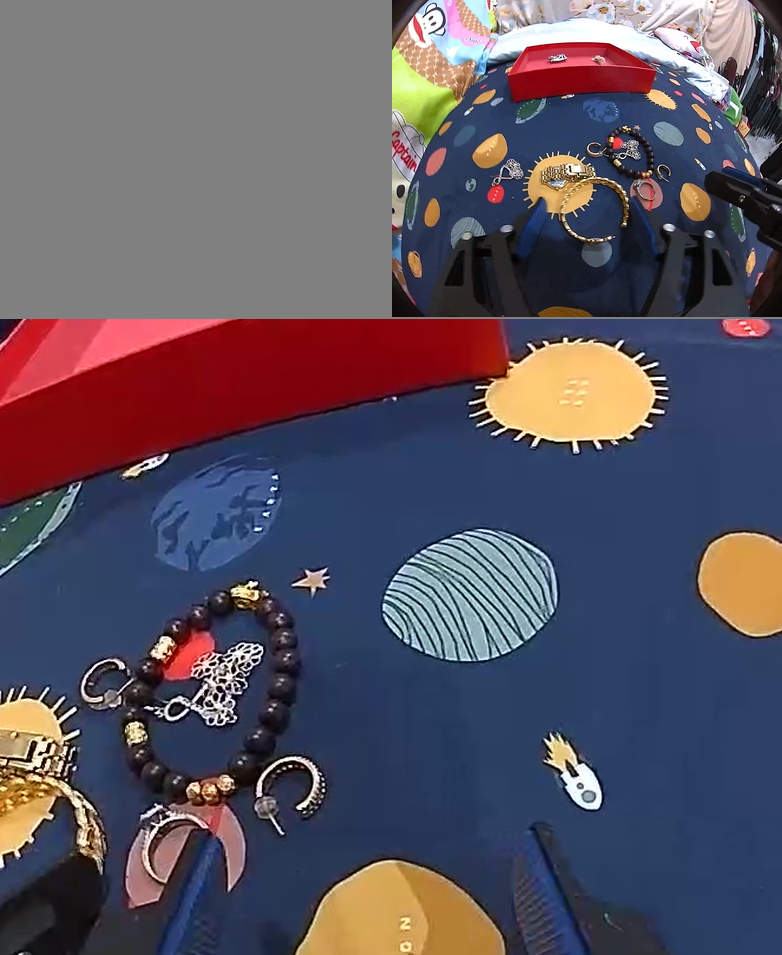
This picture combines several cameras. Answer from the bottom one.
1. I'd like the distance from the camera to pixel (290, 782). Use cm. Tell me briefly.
18.0 centimeters, roughly.
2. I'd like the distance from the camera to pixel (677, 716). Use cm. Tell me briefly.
16.4 centimeters, roughly.
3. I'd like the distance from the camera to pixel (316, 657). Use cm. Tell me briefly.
20.3 centimeters, roughly.
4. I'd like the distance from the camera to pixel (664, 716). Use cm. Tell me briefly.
16.5 centimeters, roughly.
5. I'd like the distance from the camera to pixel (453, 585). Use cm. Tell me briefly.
20.6 centimeters, roughly.
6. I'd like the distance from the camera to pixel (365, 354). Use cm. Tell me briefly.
25.1 centimeters, roughly.
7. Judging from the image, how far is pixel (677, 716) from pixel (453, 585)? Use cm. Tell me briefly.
Roughly 7.4 centimeters in a straight line.
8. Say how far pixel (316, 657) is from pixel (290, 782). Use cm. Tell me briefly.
Around 3.9 centimeters, point to point.
